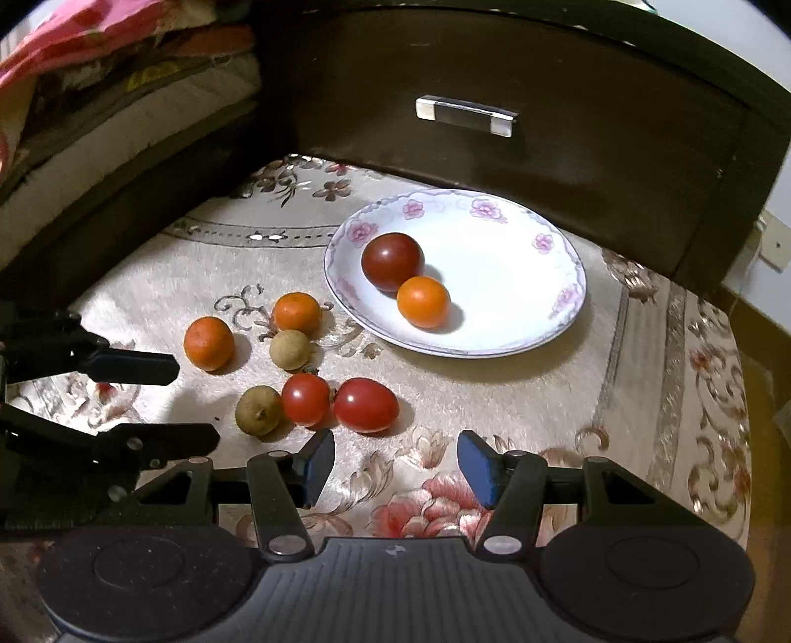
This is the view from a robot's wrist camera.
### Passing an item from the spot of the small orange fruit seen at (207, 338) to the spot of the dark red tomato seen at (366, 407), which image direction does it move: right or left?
Right

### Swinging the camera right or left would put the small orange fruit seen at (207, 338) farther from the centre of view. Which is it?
Right

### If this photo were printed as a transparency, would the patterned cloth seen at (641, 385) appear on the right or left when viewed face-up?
Right

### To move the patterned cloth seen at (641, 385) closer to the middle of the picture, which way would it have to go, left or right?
Left

